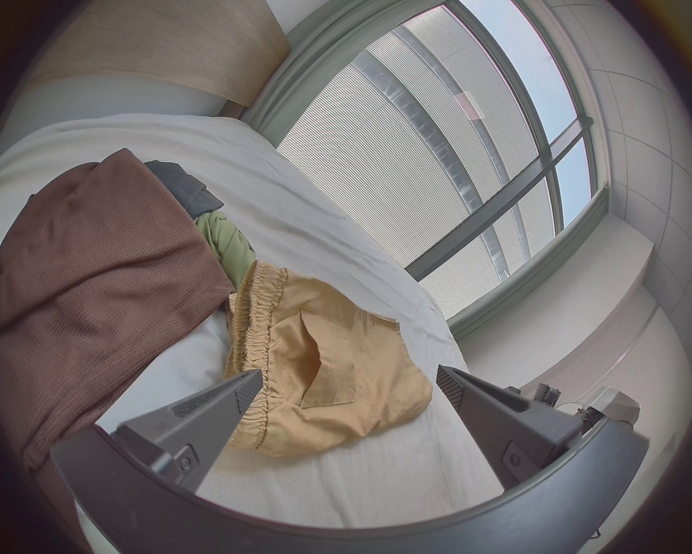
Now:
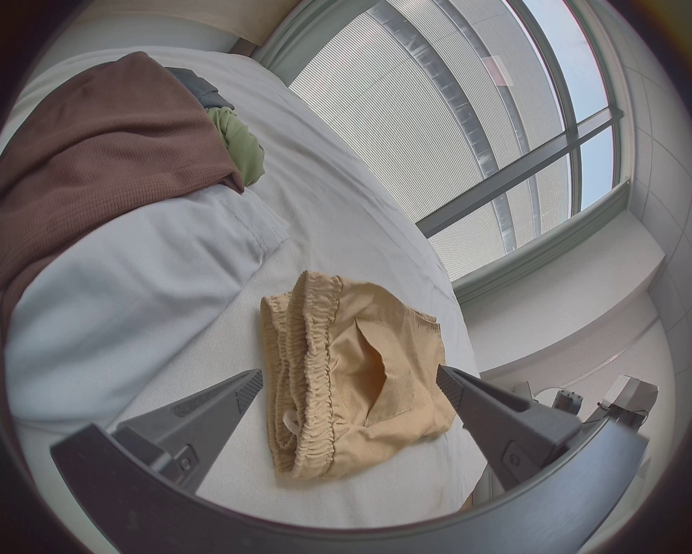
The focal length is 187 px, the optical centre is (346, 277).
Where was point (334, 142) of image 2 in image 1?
[323, 203]
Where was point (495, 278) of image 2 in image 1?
[491, 308]
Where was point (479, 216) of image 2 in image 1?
[468, 250]
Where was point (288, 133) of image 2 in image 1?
[277, 210]
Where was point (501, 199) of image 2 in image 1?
[488, 230]
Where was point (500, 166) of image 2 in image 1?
[482, 198]
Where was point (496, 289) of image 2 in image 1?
[494, 317]
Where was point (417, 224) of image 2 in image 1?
[408, 267]
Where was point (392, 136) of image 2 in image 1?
[377, 187]
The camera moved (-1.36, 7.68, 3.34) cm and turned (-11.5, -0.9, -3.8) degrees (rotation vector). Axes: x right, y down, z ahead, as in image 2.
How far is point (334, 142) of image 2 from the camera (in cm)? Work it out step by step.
Match in image 1: (323, 203)
Lens distortion: too large to triangulate
Estimated depth: about 65.6 cm
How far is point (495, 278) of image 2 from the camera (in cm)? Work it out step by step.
Match in image 1: (491, 308)
Lens distortion: too large to triangulate
Estimated depth: about 154.9 cm
